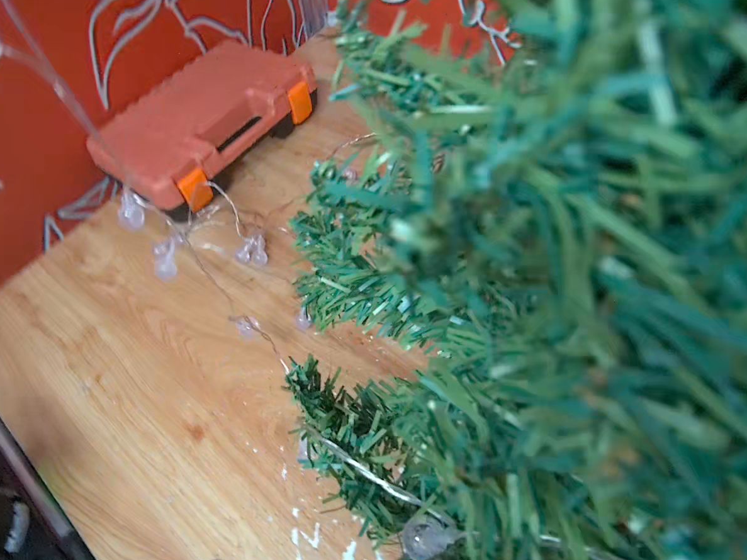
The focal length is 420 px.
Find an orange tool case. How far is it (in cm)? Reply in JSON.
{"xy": [243, 94], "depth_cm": 55.0}
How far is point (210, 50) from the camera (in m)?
0.633
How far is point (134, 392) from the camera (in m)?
0.413
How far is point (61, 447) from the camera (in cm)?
39.6
